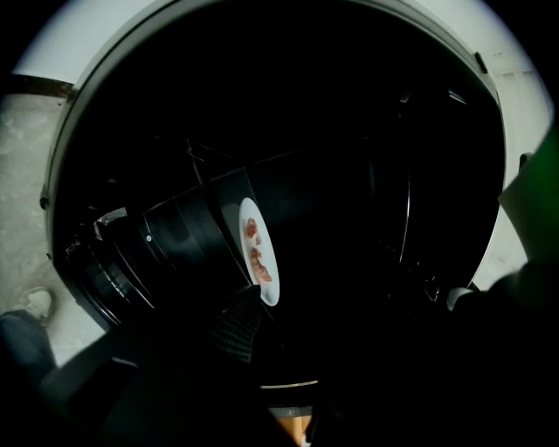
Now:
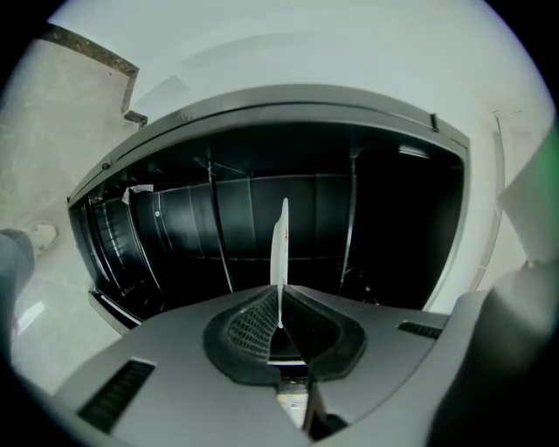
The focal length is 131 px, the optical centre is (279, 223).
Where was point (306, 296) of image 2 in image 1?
on the gripper
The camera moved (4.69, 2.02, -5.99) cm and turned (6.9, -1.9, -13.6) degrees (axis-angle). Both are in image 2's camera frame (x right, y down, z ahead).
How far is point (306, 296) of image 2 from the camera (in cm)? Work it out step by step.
Same point in image 1: it moves with the camera, so can't triangulate
Depth by eye ≈ 7.8 cm
